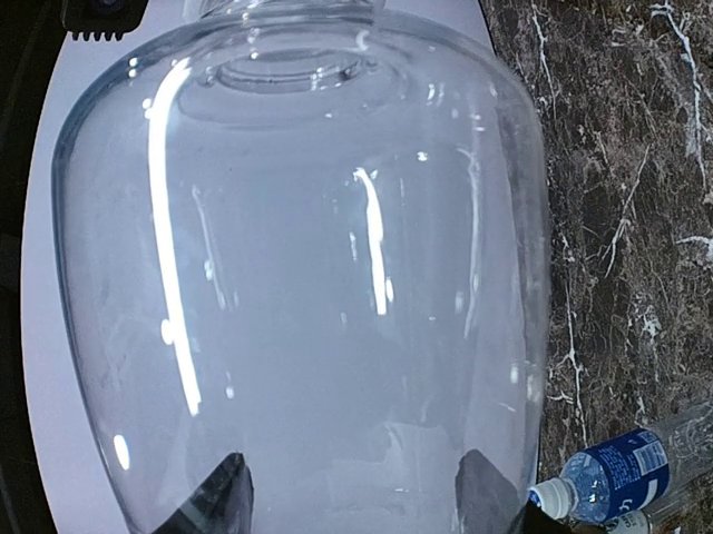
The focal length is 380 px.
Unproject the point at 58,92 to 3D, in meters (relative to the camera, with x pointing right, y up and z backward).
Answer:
(-0.593, 0.360, -0.569)

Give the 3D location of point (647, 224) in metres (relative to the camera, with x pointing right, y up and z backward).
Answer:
(0.322, 0.047, -0.319)

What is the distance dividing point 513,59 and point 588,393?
550mm

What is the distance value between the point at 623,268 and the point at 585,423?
0.726ft

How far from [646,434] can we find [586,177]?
33.2 centimetres

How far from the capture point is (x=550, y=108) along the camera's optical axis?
477mm

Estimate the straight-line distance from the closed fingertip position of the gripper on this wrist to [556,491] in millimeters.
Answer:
208

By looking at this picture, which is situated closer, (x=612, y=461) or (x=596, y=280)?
(x=612, y=461)

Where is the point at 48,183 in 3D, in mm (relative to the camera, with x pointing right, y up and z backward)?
(-555, 158, -546)

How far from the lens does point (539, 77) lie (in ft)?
1.601

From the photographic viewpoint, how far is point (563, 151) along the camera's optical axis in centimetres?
46.5

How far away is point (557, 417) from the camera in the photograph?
0.493m

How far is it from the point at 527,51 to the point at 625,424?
56.4 centimetres

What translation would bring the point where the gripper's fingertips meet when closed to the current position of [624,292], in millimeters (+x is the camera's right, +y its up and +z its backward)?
(319, 26, -270)

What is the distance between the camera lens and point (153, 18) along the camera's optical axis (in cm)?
60.6

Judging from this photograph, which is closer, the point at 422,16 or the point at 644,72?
the point at 644,72

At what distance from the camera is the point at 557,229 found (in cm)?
50.0

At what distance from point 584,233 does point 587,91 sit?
0.187 m

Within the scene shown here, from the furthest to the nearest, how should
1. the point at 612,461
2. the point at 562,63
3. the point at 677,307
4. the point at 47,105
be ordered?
the point at 47,105 → the point at 562,63 → the point at 677,307 → the point at 612,461

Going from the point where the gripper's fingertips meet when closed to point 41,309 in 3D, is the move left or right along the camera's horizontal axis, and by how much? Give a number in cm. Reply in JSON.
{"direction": "left", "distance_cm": 54.2}

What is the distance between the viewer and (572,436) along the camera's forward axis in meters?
0.452

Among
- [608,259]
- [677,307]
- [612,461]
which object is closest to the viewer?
[612,461]

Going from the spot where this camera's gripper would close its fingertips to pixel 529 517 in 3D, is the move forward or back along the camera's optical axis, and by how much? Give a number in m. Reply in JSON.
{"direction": "back", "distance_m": 0.036}

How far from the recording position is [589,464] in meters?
0.212

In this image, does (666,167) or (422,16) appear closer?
(666,167)

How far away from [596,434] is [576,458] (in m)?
0.242

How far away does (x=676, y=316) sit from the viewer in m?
0.280
